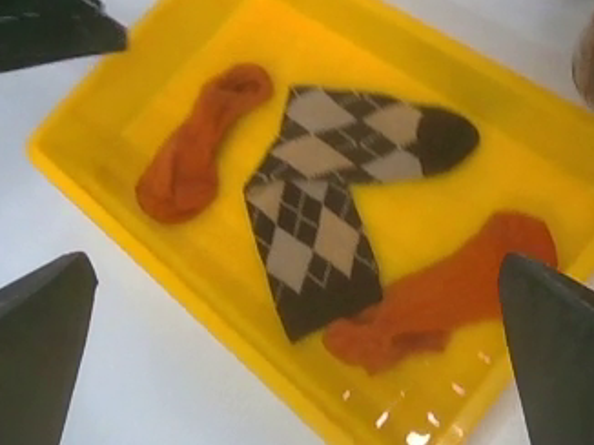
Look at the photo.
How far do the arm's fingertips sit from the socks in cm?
35.3 centimeters

